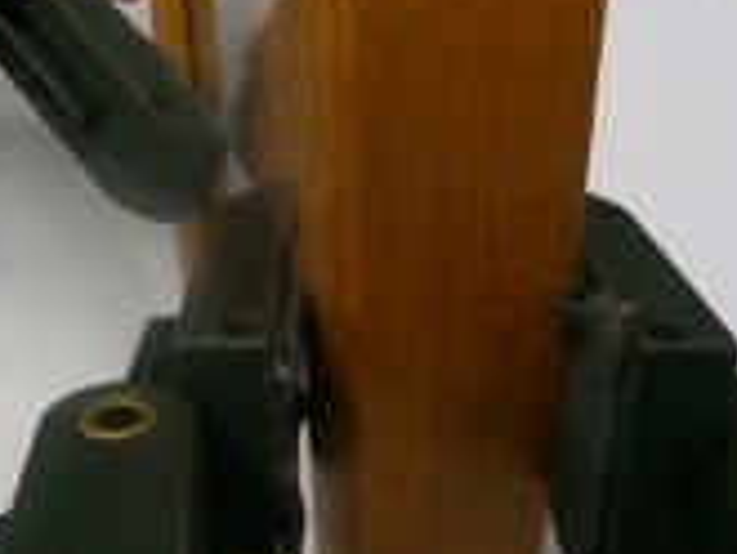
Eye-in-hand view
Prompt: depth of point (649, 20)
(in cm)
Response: about 34.4cm

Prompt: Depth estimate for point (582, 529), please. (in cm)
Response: about 8.2cm

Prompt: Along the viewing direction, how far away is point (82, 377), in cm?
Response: about 25.0cm

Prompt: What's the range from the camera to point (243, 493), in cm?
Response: about 7.6cm

